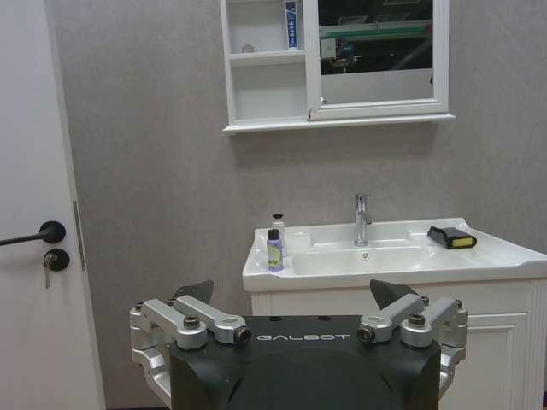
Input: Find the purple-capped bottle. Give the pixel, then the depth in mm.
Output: (274,248), 970 millimetres
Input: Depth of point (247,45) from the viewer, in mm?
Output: Somewhere near 1162 millimetres.
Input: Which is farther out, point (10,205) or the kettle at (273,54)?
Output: No kettle in view, so I can't say.
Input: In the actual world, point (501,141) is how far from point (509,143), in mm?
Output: I get 34 millimetres.
